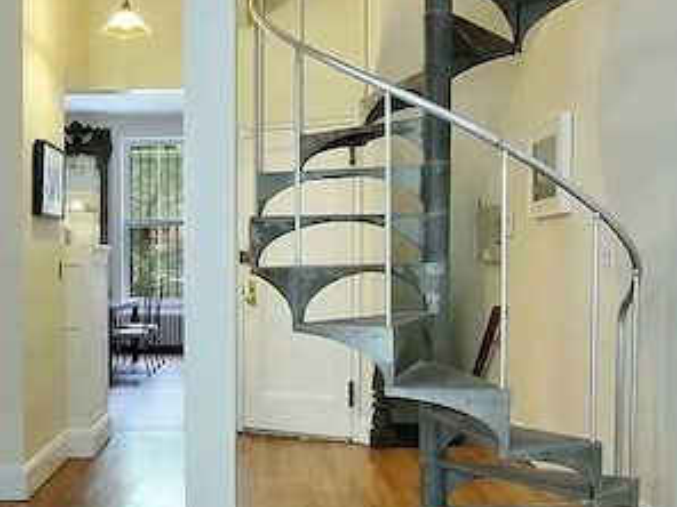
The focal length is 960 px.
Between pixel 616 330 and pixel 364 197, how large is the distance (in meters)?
2.38

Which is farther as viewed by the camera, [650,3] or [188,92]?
[650,3]

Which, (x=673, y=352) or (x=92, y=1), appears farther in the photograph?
(x=92, y=1)

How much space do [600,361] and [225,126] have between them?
7.02 ft

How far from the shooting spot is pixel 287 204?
6477mm

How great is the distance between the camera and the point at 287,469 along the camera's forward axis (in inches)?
209

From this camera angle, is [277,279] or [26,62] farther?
[26,62]

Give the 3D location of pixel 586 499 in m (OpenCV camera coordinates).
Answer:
(0.90, 0.90, 3.61)

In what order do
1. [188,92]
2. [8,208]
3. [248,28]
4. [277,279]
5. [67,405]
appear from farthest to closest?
[248,28] > [67,405] > [8,208] > [277,279] > [188,92]

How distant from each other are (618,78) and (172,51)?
314 centimetres

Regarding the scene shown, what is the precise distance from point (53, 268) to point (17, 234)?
0.68m

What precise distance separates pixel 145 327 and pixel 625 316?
7510 mm

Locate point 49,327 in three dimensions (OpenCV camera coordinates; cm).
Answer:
(-151, 39, 486)

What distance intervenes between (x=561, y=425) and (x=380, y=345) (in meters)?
1.71

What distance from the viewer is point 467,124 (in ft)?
10.8

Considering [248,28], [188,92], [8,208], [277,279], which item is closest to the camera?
[188,92]

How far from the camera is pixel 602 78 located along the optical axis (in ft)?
14.1

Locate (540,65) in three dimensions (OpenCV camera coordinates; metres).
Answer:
(1.01, -0.96, 5.11)

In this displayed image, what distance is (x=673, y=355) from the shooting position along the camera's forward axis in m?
3.63

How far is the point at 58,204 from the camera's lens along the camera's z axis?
5.04m

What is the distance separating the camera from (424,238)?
3.72 metres

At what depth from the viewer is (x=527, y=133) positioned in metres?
5.31

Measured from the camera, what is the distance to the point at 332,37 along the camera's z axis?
622cm
